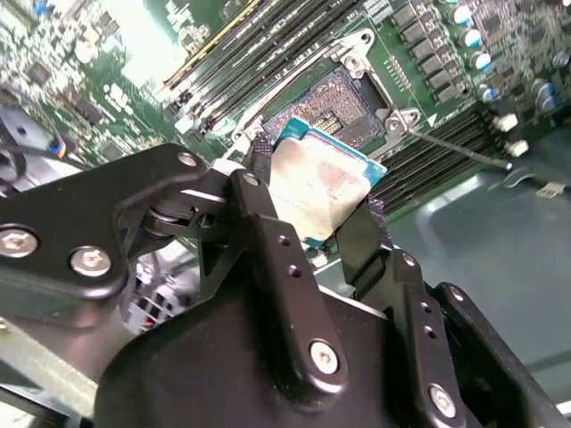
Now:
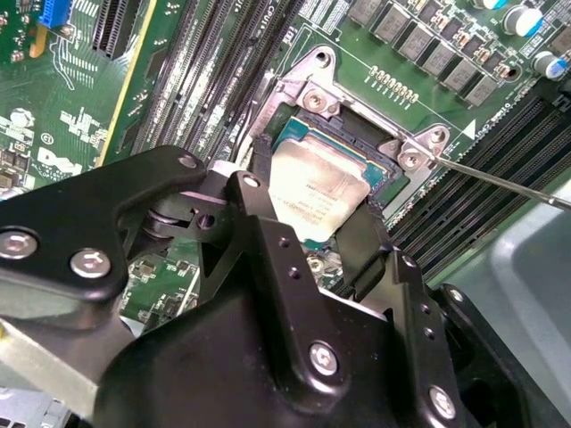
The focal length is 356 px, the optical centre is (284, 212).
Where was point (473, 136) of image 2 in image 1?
[432, 125]
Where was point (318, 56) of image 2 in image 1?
[363, 35]
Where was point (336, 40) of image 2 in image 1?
[378, 30]
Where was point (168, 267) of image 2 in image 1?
hidden
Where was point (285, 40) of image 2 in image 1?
[348, 17]
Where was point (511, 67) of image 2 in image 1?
[466, 87]
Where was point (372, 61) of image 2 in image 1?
[393, 51]
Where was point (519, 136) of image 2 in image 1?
[457, 134]
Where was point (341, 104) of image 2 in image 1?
[365, 72]
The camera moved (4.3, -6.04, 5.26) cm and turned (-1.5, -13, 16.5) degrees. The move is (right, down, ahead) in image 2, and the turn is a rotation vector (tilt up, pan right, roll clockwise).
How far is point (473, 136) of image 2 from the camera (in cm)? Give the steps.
Match in image 1: (432, 125)
Lens distortion: small
Without the rotation = (432, 125) rotated by (1.5, 13, -16.5) degrees = (501, 47)
Parallax in y = 47 - 136 = -89 px
Pixels from centre = 47 - 212 = -165 px
Depth = (focal length · move down - pixels from centre · move ahead) / parallax = (356 · (-6.04) - (-165) · 5.26) / (-89) = (-2150.24 - (-867.9)) / (-89) = -1282.34 / (-89) = 14.4 cm
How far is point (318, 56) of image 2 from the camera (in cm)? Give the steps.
Match in image 1: (363, 35)
Lens distortion: small
Without the rotation = (363, 35) rotated by (1.5, 13, -16.5) degrees = (393, -17)
Parallax in x = 393 - 318 = 75 px
Pixels from centre = 393 - 284 = 109 px
Depth = (focal length · move right - pixels from centre · move ahead) / parallax = (356 · 4.3 - 109 · 5.26) / 75 = (1530.8 - 573.34) / 75 = 957.46 / 75 = 12.8 cm
